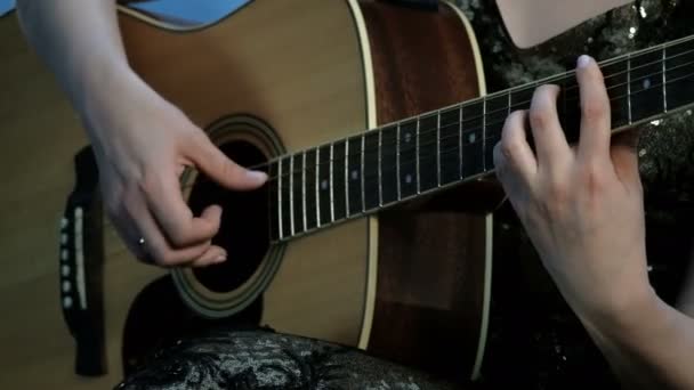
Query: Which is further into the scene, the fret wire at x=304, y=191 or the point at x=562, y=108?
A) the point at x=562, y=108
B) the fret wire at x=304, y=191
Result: B
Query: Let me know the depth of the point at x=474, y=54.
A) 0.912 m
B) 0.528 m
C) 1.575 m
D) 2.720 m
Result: A
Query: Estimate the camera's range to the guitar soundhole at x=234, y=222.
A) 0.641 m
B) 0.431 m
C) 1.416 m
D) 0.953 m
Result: D
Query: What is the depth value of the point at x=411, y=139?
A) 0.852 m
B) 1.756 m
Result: A
